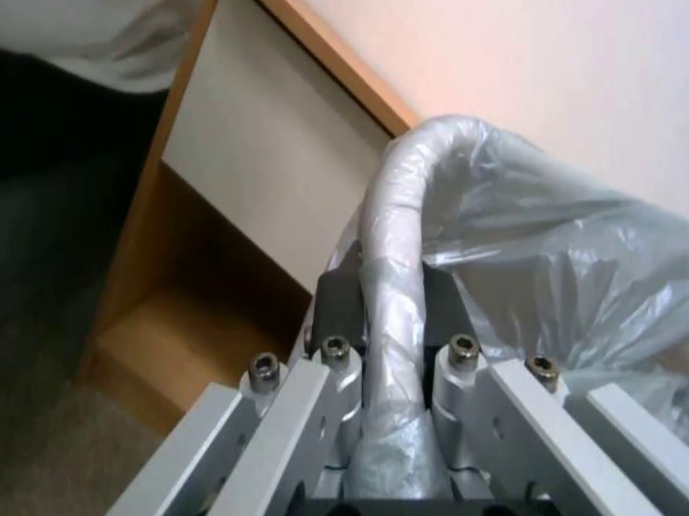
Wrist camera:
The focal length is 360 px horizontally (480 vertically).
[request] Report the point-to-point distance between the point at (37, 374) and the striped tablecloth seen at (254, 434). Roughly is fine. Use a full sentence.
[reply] I'd need a view that shows the striped tablecloth, and this one doesn't.
[request] Find the depth of the small beige plastic trash can seen at (394, 236). Roughly is fine. Tell me briefly.
[reply] 11 cm, roughly.
[request] the depth at the point at (180, 201)? Roughly is fine. Tell me briefly.
[reply] I'd say 45 cm.
